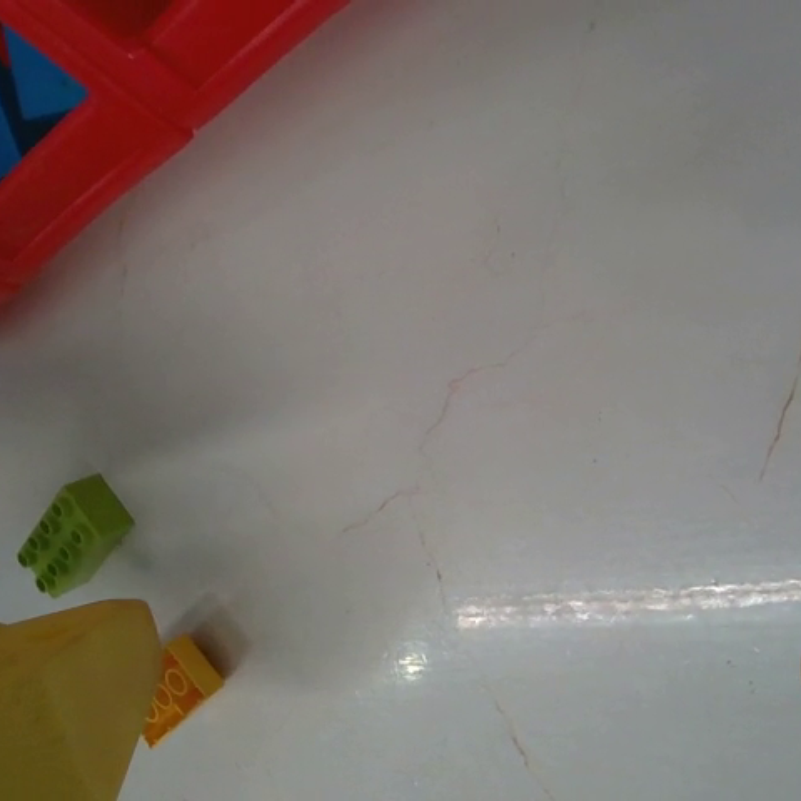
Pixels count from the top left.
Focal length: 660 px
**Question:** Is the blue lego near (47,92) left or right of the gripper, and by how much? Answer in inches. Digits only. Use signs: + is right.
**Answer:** -6.1

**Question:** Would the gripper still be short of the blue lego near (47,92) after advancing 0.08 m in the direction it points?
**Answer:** Yes.

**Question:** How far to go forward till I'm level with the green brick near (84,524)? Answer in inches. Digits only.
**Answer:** 6.9

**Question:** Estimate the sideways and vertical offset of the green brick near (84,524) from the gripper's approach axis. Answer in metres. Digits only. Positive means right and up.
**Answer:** (-0.186, -0.117)

